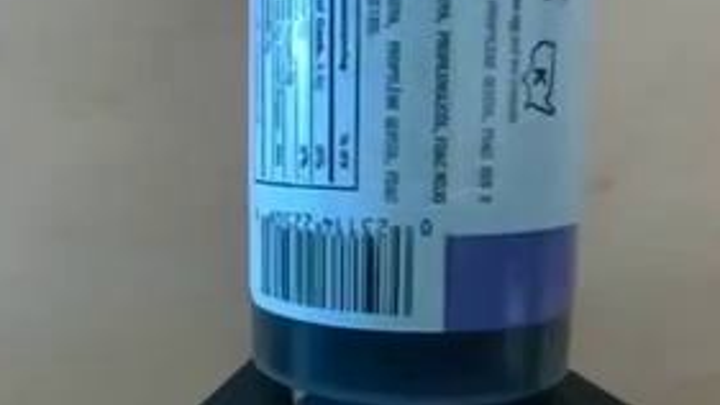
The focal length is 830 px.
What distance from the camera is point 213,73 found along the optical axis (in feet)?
0.39

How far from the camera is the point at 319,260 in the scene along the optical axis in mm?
84

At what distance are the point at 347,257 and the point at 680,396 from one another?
0.06m

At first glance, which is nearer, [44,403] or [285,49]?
[285,49]

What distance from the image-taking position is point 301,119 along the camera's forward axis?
0.08m

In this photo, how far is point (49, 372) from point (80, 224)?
0.02m

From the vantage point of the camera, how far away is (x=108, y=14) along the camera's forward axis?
0.12 meters

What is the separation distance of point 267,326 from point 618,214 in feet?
0.18

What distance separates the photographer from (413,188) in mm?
80

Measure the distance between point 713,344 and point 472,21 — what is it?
0.07 meters

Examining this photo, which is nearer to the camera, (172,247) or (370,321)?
(370,321)

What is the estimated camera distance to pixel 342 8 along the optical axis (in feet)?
0.26

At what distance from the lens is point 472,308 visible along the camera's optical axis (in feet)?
0.27

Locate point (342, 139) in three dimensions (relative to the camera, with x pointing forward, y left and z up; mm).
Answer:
(81, 2, 6)

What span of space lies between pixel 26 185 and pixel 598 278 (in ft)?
0.27

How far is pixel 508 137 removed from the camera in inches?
3.21

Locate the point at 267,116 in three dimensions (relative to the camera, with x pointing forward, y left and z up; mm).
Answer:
(87, 10, 9)

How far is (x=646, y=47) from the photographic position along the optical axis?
115mm

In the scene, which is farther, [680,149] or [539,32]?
[680,149]

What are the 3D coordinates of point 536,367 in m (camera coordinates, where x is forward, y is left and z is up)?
(0.087, -0.018, -0.017)

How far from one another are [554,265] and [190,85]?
58 millimetres
